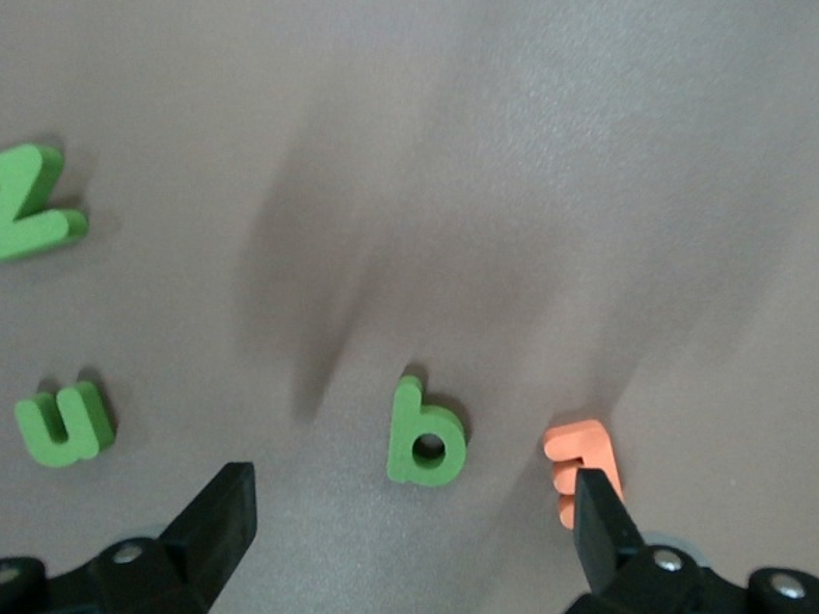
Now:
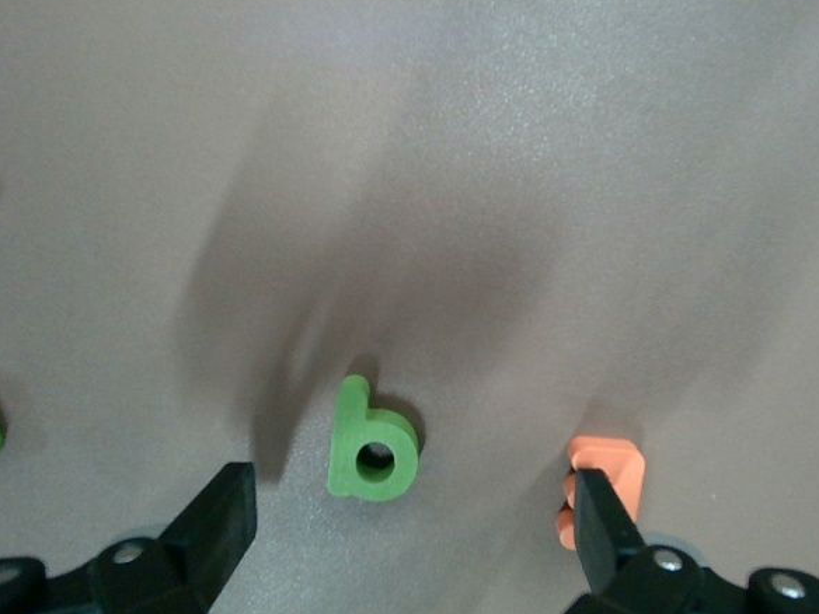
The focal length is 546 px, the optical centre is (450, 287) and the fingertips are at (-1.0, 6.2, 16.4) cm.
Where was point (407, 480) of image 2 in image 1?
[456, 468]
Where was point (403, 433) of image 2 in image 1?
[452, 426]
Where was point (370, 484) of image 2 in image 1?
[424, 471]
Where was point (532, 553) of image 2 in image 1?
[540, 534]
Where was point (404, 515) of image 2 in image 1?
[453, 501]
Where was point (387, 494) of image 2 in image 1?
[439, 480]
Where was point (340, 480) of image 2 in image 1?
[398, 467]
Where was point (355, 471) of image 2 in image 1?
[411, 459]
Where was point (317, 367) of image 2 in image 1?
[367, 358]
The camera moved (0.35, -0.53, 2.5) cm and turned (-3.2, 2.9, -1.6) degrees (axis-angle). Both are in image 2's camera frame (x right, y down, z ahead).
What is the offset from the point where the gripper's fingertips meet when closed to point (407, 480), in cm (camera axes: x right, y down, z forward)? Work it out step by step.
Same point in image 1: (456, 468)
Lens distortion: small
Corrected for the turn = (456, 468) rotated by (3.2, -2.9, 1.6) degrees = (424, 435)
Disparity in y = 435 - 480 = -45 px
Pixels from centre = 435 - 287 = 148 px
Depth = (focal length * move down - pixels from centre * move ahead) / disparity = (546 * (-0.53) - 148 * 2.5) / (-45) = (-289.38 - 370) / (-45) = -659.38 / (-45) = 14.7 cm
Right of the camera = (x - centre x) * depth / focal length = (407 - 450) * 14.7 / 546 = -1.2 cm
Down from the camera = (y - centre y) * depth / focal length = (480 - 287) * 14.7 / 546 = 5.2 cm
Offset = (right, down, depth) - fingertips = (-1.2, 5.2, 14.7) - (-1.0, 6.2, 16.4) = (-0.2, -1.0, -1.7) cm
Between the fingers? maybe
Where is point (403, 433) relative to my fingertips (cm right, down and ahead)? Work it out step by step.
Same point in image 1: (452, 426)
Lens distortion: small
Corrected for the turn = (452, 426) rotated by (3.2, -2.9, 1.6) degrees = (421, 394)
Disparity in y = 394 - 433 = -39 px
Pixels from centre = 394 - 287 = 107 px
Depth = (focal length * move down - pixels from centre * move ahead) / disparity = (546 * (-0.53) - 107 * 2.5) / (-39) = (-289.38 - 267.5) / (-39) = -556.88 / (-39) = 14.3 cm
Right of the camera = (x - centre x) * depth / focal length = (403 - 450) * 14.3 / 546 = -1.2 cm
Down from the camera = (y - centre y) * depth / focal length = (433 - 287) * 14.3 / 546 = 3.8 cm
Offset = (right, down, depth) - fingertips = (-1.2, 3.8, 14.3) - (-1.0, 6.2, 16.4) = (-0.2, -2.4, -2.1) cm
Between the fingers? no
